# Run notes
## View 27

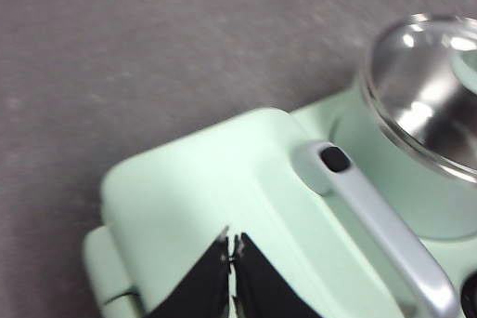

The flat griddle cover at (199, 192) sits 17.8 cm from the gripper's fingertips.
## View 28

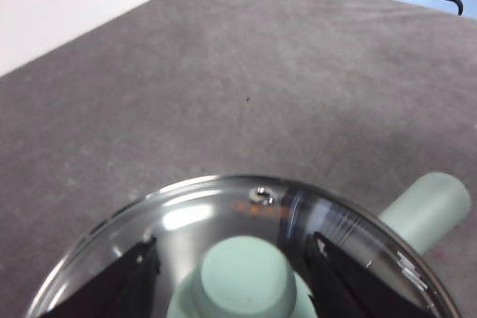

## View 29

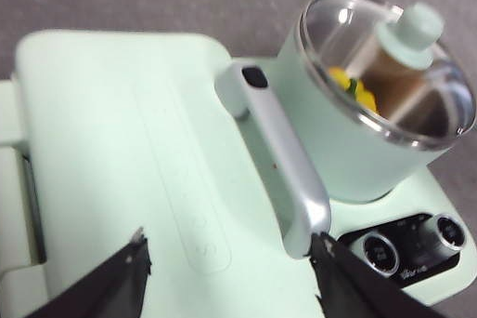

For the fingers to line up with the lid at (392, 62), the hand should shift 12.0 cm right.
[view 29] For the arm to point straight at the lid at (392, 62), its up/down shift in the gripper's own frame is 1.8 cm up.
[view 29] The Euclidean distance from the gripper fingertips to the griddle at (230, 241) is 13.4 cm.
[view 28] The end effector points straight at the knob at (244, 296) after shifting 0.2 cm right and 1.1 cm down.
